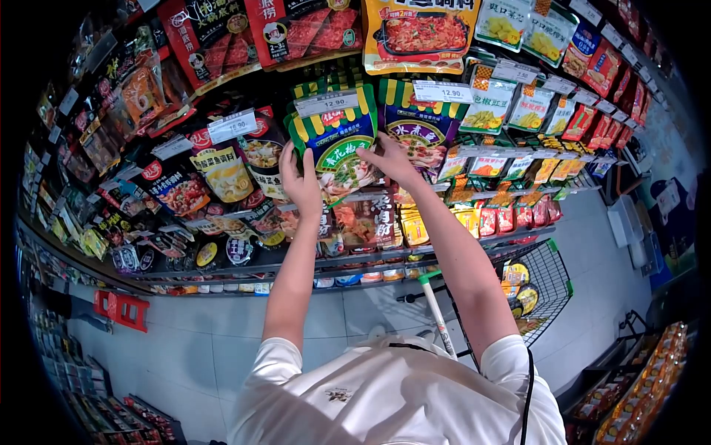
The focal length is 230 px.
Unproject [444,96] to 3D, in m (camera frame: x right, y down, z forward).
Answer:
(0.125, -0.205, 0.298)

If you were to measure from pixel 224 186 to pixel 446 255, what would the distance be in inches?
23.32

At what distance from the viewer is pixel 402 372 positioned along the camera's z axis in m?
0.325

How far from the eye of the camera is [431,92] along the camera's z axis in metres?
0.298

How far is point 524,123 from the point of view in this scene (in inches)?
16.70

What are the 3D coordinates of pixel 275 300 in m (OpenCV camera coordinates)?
(-0.181, 0.147, 0.419)

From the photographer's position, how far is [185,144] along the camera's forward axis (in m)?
0.327

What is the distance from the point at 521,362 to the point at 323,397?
26.3cm

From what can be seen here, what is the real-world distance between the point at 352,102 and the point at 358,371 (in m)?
0.442

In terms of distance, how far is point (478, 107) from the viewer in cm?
38.5

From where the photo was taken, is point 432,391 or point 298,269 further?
point 298,269

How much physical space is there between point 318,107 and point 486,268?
14.83 inches

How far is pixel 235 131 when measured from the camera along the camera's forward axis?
31.8 cm

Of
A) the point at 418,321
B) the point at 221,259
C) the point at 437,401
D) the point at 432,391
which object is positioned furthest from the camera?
the point at 418,321

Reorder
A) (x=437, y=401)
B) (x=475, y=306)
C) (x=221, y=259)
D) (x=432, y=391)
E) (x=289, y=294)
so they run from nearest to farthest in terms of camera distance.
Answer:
(x=437, y=401) < (x=432, y=391) < (x=475, y=306) < (x=289, y=294) < (x=221, y=259)

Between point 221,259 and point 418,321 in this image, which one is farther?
point 418,321

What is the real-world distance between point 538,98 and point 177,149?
0.802m

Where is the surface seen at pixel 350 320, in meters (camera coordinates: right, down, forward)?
(-0.110, 0.742, 1.716)

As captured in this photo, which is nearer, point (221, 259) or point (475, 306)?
point (475, 306)

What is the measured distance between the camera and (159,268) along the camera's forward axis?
1.246 meters

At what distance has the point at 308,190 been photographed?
0.412 meters

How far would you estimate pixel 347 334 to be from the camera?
5.434 feet

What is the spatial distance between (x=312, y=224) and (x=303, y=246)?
0.047 m
